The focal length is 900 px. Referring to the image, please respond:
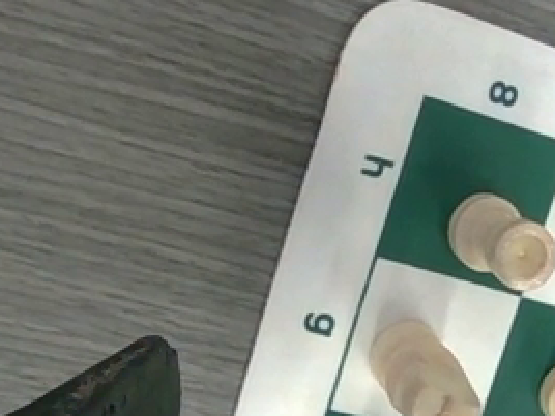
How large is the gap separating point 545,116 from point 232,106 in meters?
0.070

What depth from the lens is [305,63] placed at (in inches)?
7.60

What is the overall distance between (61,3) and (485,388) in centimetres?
12.5

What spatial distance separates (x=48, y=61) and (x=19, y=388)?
0.069m

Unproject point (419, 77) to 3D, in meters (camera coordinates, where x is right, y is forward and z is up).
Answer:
(0.031, 0.195, 0.028)

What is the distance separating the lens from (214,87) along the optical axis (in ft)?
0.631

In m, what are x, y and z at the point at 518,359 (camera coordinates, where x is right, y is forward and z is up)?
(0.058, 0.207, -0.036)

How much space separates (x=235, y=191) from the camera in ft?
0.643

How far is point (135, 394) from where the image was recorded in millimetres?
129

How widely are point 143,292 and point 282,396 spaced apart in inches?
1.52

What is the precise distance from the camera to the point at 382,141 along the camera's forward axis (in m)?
0.196

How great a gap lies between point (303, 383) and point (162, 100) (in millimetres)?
69

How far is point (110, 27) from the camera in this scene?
0.189 metres

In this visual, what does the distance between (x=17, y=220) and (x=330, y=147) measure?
0.217ft

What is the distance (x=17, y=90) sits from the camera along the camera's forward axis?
7.43 inches

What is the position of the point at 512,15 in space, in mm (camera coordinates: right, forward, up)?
(52, 195, 43)

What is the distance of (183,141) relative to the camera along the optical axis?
0.634ft

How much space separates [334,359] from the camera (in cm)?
20.2
